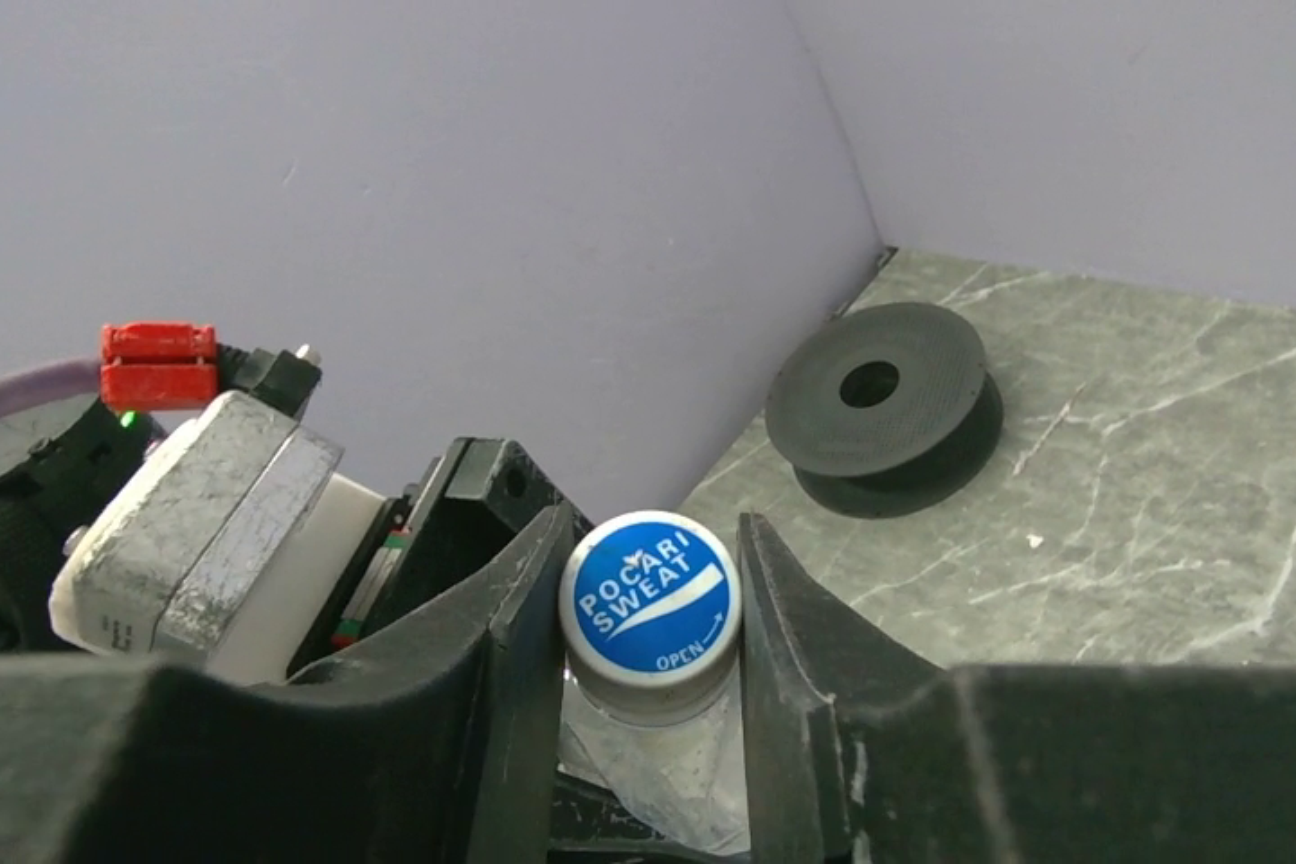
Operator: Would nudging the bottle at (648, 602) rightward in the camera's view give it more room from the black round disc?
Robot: no
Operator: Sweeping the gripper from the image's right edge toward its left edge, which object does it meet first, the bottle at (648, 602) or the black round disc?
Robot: the black round disc
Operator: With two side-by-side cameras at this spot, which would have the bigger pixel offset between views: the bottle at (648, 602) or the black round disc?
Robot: the bottle
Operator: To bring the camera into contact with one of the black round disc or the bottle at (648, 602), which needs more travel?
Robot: the black round disc
